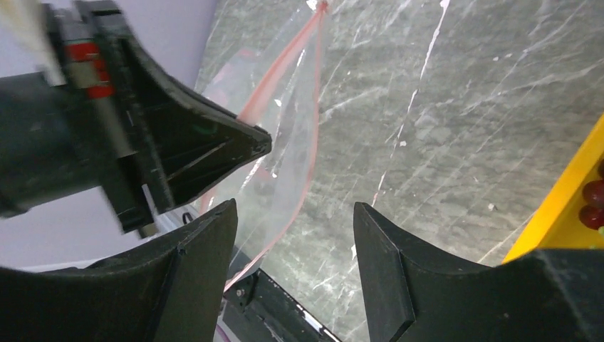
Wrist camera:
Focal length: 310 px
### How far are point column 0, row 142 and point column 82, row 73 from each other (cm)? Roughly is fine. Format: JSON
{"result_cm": 4}

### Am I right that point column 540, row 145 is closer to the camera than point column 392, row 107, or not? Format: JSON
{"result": true}

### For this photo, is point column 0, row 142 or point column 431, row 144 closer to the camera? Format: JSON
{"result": "point column 0, row 142"}

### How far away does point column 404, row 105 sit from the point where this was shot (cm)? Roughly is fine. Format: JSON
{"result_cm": 36}

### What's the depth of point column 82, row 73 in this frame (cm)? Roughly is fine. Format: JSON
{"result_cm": 11}

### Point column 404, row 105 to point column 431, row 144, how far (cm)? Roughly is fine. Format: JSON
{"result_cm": 6}

